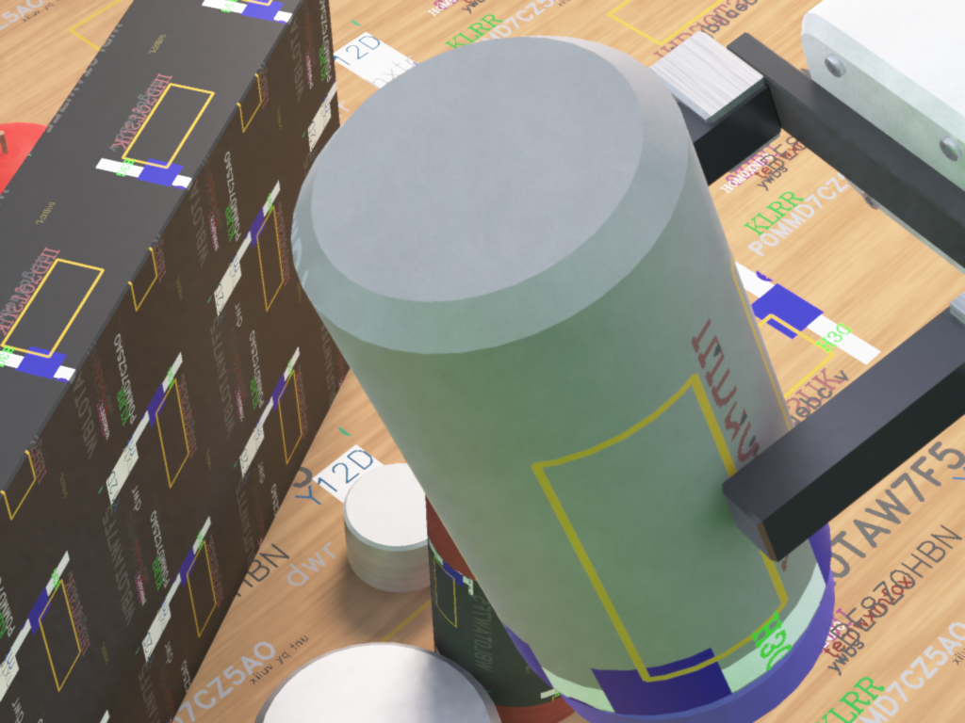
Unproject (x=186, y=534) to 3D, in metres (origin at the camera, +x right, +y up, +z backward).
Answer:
(-0.100, -0.058, -0.770)

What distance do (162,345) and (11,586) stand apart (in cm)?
10.3

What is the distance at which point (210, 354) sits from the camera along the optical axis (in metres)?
0.753

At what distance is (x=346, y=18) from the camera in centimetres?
106.1

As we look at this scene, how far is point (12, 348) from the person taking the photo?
657 mm

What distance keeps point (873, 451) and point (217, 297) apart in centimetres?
37.3

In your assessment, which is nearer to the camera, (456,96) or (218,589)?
(456,96)

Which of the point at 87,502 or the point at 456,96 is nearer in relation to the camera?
the point at 456,96

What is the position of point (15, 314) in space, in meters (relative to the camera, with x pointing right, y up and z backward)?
(-0.136, 0.014, -0.667)

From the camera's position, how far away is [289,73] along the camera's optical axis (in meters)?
0.766

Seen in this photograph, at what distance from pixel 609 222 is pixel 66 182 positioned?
14.60 inches

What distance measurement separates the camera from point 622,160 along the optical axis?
0.373 meters

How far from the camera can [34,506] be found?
2.111 feet

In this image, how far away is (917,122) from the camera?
432 mm

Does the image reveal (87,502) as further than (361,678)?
No

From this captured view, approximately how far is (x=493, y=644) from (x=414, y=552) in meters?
0.071

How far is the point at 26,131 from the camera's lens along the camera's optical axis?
0.906 m
